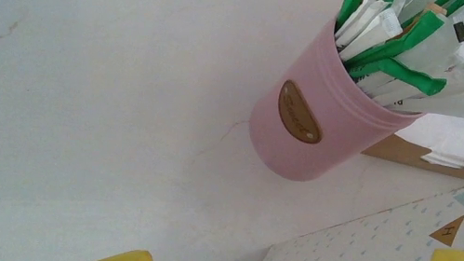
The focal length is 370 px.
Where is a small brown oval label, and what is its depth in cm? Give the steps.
Location: (298, 120)
Opposite edges: (281, 88), (310, 143)
Size in the image = √((310 - 281)² + (143 - 88)²) = 62 px
True size ≈ 5.2 cm
Depth = focal length · true size / size in the image = 370 · 5.2 / 62 = 31.0 cm
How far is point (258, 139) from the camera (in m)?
0.361
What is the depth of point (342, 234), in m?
0.212
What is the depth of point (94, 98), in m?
0.317
